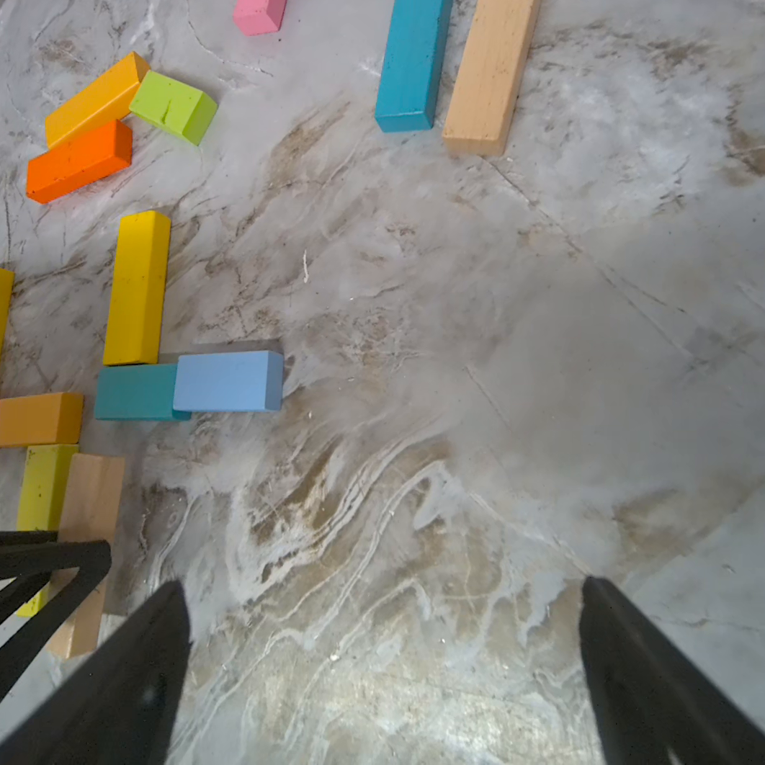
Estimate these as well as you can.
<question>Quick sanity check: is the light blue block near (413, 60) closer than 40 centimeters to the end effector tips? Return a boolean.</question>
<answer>True</answer>
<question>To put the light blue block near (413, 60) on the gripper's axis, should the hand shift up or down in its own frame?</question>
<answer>Up</answer>
